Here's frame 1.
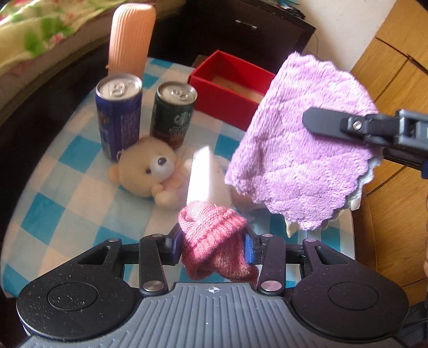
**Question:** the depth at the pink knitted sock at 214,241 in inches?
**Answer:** Somewhere near 4.1 inches.

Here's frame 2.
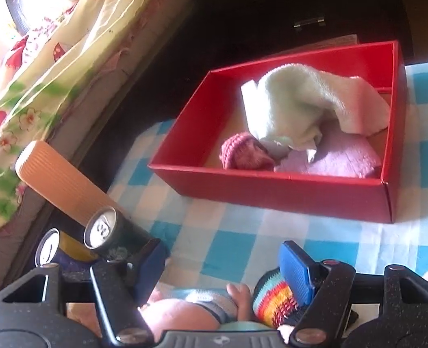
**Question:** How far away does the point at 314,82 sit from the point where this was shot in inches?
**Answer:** That's 10.7 inches.

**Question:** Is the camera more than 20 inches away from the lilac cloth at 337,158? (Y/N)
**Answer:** N.

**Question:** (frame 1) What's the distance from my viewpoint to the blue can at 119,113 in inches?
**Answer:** Roughly 6.6 inches from the viewpoint.

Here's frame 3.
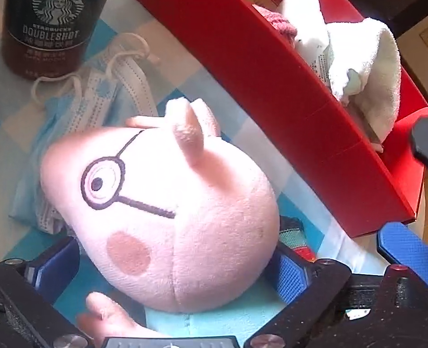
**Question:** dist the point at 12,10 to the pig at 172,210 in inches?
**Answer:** About 5.0 inches.

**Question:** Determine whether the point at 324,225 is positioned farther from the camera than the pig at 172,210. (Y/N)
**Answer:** Y.

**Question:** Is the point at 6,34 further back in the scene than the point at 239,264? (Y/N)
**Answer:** Y.

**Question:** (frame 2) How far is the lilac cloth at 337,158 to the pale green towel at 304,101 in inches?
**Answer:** 2.6 inches

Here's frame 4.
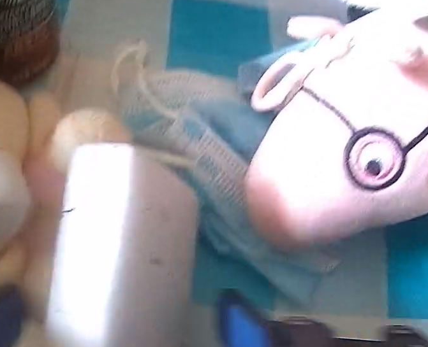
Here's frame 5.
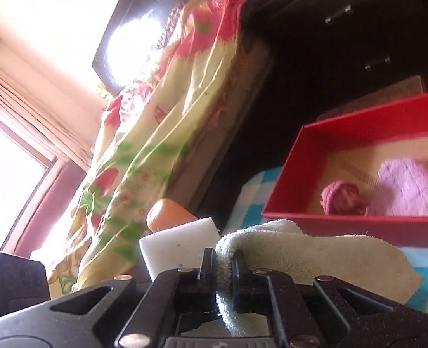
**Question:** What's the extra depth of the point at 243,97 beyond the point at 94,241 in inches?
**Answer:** Roughly 8.1 inches.

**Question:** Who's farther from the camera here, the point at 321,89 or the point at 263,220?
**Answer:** The point at 321,89, by depth.

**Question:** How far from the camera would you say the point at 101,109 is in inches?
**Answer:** 105.2 inches or so.

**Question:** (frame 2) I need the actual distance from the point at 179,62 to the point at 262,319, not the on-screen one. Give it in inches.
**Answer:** I'd say 26.0 inches.

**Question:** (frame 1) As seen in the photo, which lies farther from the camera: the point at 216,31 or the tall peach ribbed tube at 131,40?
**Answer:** The point at 216,31 lies farther out.

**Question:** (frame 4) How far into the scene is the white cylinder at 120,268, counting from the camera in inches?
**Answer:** It's about 4.4 inches away.

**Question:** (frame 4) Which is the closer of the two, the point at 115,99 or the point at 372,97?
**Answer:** I'd say the point at 372,97.

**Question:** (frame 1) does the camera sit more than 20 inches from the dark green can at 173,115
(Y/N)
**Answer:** N.

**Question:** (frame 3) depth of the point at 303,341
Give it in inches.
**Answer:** The depth is 2.6 inches.

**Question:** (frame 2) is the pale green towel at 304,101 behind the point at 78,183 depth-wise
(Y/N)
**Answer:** N.

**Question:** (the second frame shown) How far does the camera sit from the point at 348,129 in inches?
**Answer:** I'd estimate 10.5 inches.

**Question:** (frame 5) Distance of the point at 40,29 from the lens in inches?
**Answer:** I'd say 75.5 inches.

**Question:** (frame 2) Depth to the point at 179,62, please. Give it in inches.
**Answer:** 28.8 inches.

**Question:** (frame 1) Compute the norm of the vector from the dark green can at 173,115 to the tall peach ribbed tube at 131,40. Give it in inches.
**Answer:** Close to 4.4 inches.

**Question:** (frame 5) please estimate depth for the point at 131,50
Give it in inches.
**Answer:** The camera is 63.8 inches from the point at 131,50.

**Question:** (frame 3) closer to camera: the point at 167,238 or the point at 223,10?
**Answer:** The point at 167,238 is closer to the camera.

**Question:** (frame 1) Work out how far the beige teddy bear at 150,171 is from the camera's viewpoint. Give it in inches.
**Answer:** Looks like 8.2 inches.

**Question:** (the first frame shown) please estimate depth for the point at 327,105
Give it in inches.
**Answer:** Estimated at 4.1 inches.

